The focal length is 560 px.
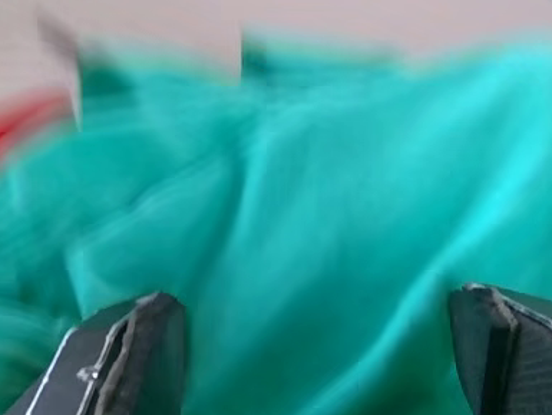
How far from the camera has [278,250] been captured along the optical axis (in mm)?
109

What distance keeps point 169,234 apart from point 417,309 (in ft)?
0.161

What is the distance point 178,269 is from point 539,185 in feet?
0.257

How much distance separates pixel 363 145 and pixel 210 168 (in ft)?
0.113

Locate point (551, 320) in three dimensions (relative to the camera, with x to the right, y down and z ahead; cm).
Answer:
(3.8, 1.6, 7.6)

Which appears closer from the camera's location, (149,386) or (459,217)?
(149,386)

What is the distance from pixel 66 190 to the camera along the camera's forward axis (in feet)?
0.378

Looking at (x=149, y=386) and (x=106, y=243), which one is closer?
(x=149, y=386)

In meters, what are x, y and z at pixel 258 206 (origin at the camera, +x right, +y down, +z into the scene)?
(-0.003, 0.000, 0.114)

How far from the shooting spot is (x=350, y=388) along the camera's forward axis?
97mm

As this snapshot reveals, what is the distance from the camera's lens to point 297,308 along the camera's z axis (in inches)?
4.09

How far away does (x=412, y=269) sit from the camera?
0.112 m

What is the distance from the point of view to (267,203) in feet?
0.377

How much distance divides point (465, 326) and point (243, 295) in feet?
0.129

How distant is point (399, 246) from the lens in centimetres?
11.4

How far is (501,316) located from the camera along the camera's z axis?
84 millimetres

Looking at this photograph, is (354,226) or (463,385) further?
(354,226)

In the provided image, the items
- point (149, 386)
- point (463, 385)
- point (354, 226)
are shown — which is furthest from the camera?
point (354, 226)

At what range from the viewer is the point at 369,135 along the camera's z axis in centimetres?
12.8

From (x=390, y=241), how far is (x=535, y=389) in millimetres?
44

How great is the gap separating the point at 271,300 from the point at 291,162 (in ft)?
0.105

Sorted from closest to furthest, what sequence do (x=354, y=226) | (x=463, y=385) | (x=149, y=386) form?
(x=149, y=386)
(x=463, y=385)
(x=354, y=226)

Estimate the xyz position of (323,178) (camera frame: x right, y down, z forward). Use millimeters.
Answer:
(10, -6, 120)
